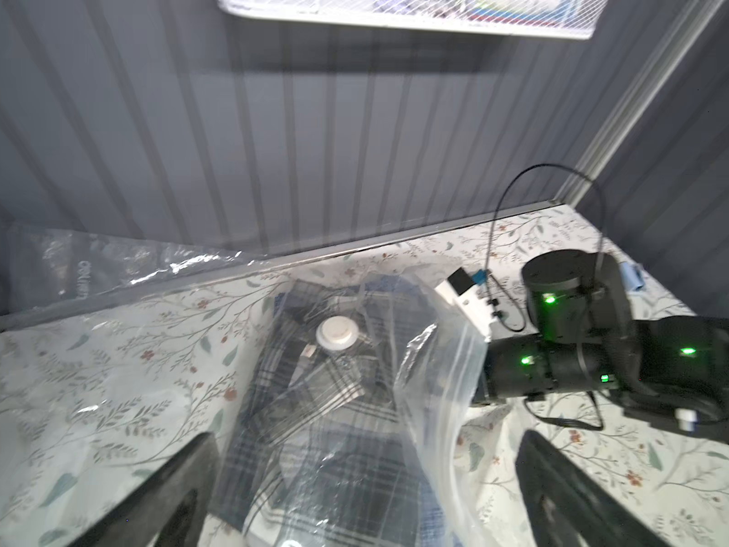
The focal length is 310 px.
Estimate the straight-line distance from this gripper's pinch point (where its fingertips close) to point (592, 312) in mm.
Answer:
228

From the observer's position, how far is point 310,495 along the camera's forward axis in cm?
30.6

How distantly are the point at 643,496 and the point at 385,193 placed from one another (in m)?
0.54

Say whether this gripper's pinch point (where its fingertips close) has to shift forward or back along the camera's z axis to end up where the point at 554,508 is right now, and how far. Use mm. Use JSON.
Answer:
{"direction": "back", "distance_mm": 17}

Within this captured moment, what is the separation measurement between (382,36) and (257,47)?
0.15m

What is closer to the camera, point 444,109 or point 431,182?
point 444,109

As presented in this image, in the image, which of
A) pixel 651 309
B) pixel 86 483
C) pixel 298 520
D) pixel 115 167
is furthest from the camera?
pixel 651 309

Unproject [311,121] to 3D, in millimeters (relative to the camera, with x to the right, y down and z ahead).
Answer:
(-73, -197, 422)

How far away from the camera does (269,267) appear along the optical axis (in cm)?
52.6

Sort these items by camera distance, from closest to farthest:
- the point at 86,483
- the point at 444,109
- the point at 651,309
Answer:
the point at 86,483 → the point at 444,109 → the point at 651,309

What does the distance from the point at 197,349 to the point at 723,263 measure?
0.91 metres

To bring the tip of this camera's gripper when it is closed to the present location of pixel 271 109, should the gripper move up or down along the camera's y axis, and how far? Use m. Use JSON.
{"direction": "up", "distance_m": 0.247}

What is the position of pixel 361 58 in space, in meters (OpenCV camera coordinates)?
(-0.004, -0.258, 0.390)

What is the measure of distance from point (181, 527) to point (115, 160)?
41.9 cm

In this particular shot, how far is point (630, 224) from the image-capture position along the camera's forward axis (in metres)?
0.69

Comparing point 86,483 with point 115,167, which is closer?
point 86,483

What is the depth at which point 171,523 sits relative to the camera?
7.8cm

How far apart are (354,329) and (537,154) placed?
1.850 feet

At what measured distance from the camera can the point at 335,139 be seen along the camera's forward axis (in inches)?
17.92

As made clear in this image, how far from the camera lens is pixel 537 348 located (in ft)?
0.95

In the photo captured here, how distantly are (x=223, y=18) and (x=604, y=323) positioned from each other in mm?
439

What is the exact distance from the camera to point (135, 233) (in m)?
0.43

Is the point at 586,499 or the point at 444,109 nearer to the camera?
the point at 586,499

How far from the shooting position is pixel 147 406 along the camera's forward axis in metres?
0.37

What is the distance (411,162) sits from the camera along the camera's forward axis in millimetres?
544

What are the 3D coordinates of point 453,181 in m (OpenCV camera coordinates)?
(0.180, -0.174, 0.618)

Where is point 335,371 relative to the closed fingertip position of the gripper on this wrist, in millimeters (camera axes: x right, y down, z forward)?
(-35, 60, 272)
